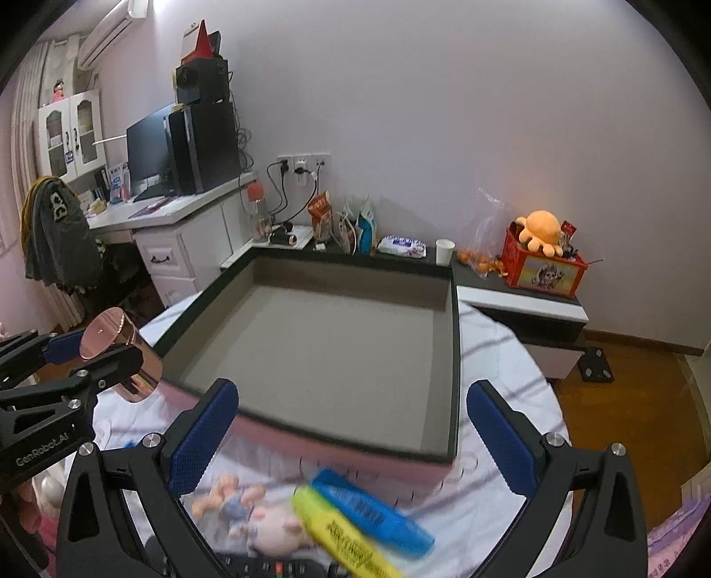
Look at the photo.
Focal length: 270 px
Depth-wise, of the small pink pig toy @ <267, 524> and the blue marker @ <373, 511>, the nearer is the small pink pig toy.
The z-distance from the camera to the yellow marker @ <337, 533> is 0.138 metres.
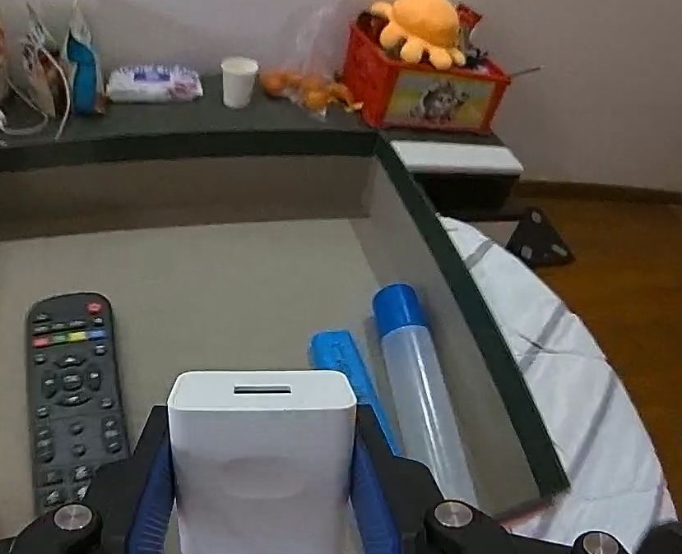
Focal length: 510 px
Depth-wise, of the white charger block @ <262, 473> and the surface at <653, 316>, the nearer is the white charger block @ <262, 473>.
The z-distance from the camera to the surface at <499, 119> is 1.432 metres.
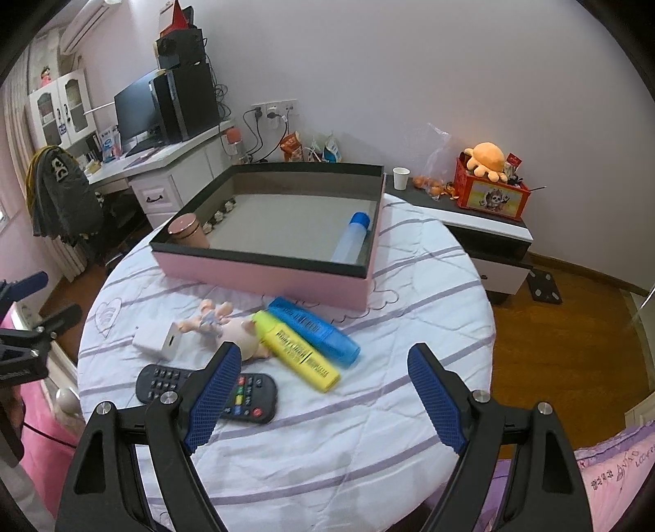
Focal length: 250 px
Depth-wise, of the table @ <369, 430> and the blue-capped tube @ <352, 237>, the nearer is the table.
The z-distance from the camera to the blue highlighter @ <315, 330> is 0.223 metres.
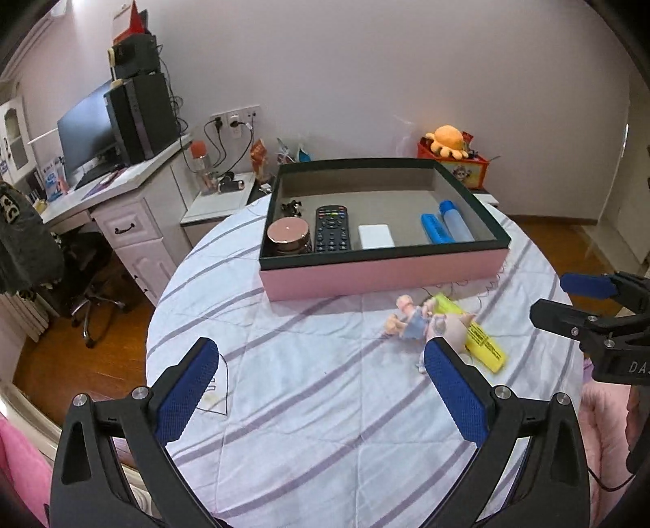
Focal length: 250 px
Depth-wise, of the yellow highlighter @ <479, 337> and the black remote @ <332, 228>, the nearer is the yellow highlighter.
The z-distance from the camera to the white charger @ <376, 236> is 0.288 metres.
